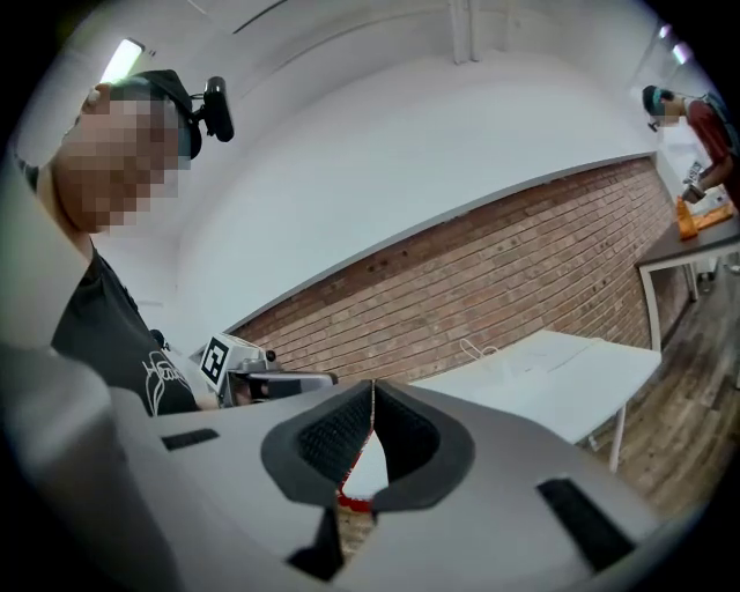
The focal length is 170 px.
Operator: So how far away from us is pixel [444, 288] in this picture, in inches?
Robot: 32.3
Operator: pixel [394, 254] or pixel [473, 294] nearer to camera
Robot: pixel [473, 294]
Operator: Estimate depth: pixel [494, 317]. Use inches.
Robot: 29.0
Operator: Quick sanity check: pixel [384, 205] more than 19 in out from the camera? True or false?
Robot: true
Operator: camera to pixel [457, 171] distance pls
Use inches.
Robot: 27.3
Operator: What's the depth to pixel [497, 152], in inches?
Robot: 24.8
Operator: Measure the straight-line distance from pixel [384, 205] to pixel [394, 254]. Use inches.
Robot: 10.2
